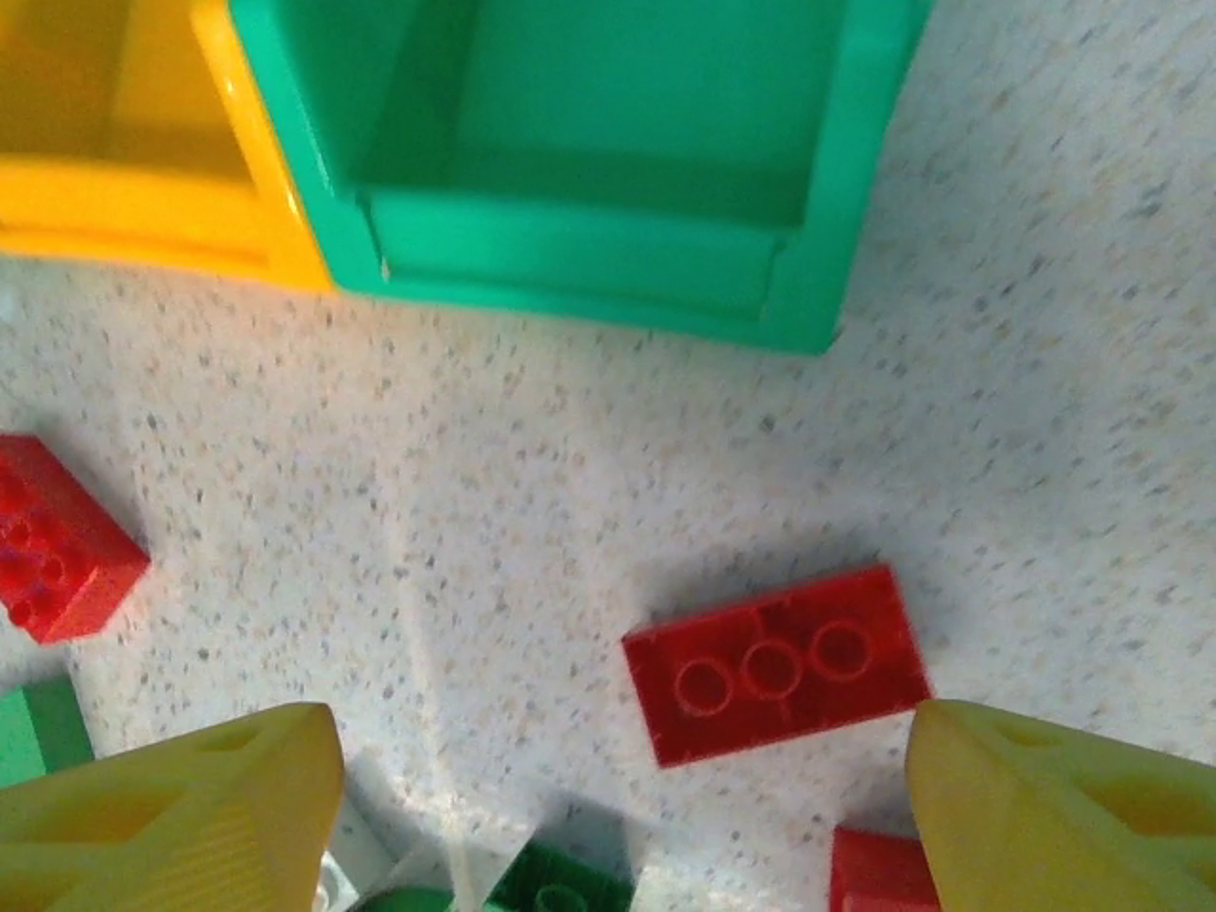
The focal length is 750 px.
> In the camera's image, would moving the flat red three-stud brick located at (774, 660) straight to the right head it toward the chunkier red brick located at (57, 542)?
no
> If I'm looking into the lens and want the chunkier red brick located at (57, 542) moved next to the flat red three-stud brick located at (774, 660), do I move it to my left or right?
left
